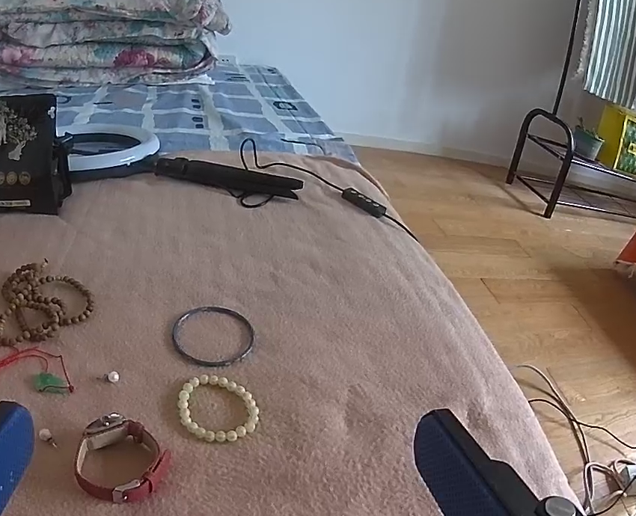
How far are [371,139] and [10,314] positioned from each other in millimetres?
1811

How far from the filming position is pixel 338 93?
6.014 ft

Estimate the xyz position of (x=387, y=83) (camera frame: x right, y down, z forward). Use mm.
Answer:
(322, -736, 1858)

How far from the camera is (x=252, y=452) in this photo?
0.295m

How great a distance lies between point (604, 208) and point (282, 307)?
7.372 ft

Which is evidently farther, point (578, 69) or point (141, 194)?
point (578, 69)

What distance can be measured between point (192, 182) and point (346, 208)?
0.222m

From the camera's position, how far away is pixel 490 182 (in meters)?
1.934

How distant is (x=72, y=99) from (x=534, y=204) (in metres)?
1.774

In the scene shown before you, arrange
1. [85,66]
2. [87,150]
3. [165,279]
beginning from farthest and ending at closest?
[85,66] → [87,150] → [165,279]

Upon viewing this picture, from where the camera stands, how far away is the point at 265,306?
431 mm

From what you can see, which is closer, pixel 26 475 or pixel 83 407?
pixel 26 475

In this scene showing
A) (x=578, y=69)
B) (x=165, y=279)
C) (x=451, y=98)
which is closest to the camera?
(x=165, y=279)

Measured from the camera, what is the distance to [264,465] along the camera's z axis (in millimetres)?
288

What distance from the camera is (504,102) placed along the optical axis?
79.54 inches

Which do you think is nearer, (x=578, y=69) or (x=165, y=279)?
(x=165, y=279)

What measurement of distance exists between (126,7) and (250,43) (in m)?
0.678

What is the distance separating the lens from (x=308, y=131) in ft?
3.260

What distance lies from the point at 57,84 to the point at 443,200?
133.9cm

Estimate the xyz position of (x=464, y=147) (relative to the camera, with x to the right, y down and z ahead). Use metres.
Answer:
(0.722, -0.524, 2.111)

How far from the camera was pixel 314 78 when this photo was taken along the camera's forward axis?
1.775 meters

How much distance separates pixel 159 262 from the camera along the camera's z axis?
0.456 m

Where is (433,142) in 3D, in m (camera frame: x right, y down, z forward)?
(0.553, -0.530, 2.063)
